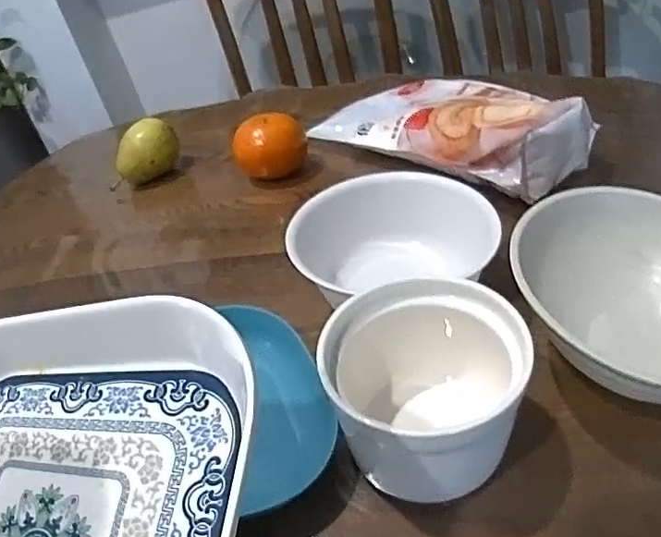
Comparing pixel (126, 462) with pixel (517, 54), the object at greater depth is pixel (517, 54).
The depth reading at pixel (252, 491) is 23.5 centimetres.
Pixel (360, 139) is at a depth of 47.0 centimetres.
